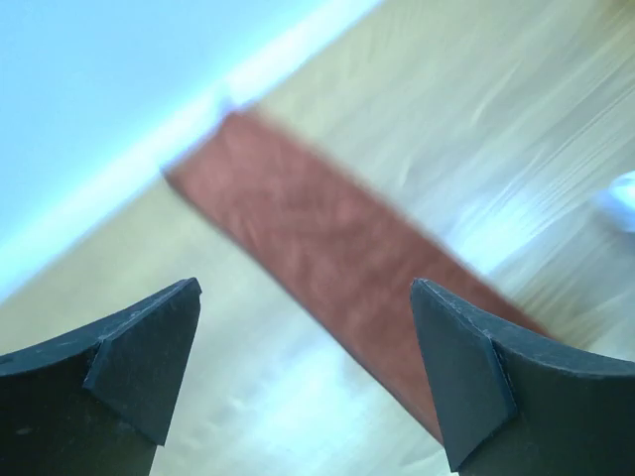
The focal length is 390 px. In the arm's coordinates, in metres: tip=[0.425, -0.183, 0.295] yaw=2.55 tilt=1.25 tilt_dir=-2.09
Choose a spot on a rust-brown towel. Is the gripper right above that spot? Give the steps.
Rust-brown towel: pixel (344, 253)
Going straight down, the gripper lands at: (369, 348)
Offset right in the picture ≈ -0.022 m
Offset up in the picture ≈ 0.103 m
Picture right, in the arm's axes = (cos(yaw), sin(yaw)) = (cos(2.55), sin(2.55)) = (-0.830, 0.558)
Picture up, in the arm's axes = (-sin(yaw), cos(yaw)) = (-0.558, -0.830)
Move = offset right × picture right + offset up × picture up = -0.022 × (-0.830, 0.558) + 0.103 × (-0.558, -0.830) = (-0.039, -0.098) m
Target = tip + move = (0.425, -0.183) + (-0.039, -0.098) = (0.386, -0.281) m
Length of the move = √((-0.039)² + (-0.098)²) = 0.105 m
Lined up (within 0.02 m)? 0.105 ≥ 0.02, so no
